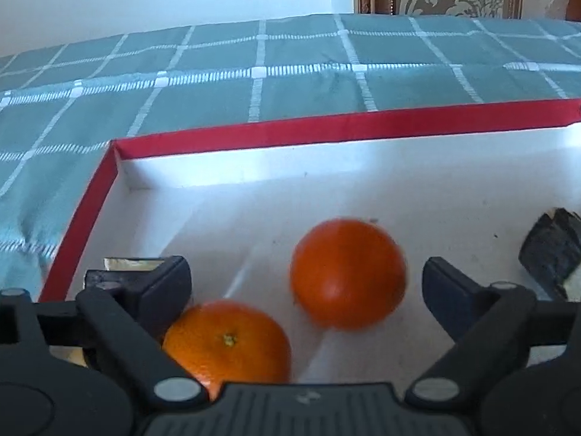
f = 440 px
| the orange near 347,268 width | 0.041 meters |
| which nearer the red-rimmed white tray near 459,183 vs the orange near 347,268 | the orange |
